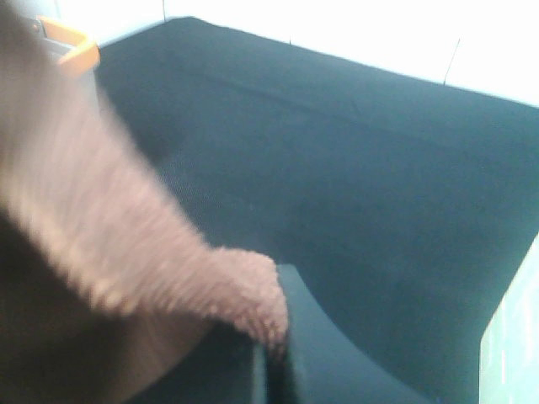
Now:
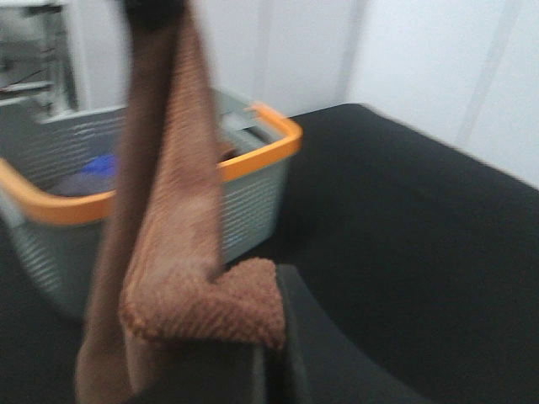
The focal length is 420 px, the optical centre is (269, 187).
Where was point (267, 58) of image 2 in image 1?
out of view
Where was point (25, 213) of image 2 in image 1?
out of view
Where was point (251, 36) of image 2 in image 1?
out of view
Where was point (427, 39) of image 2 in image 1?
out of view
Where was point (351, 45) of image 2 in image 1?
out of view
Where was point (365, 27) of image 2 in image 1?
out of view
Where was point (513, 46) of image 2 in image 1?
out of view
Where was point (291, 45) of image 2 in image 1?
out of view
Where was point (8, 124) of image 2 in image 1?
out of view
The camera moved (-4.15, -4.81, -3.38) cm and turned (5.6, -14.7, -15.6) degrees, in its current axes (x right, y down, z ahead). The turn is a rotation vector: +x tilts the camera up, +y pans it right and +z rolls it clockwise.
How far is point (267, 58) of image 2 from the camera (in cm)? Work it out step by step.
Match in image 1: out of view, so can't triangulate
Estimated depth ≈ 98.0 cm
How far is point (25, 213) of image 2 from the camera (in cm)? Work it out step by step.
Match in image 1: out of view, so can't triangulate
Estimated depth ≈ 37.9 cm
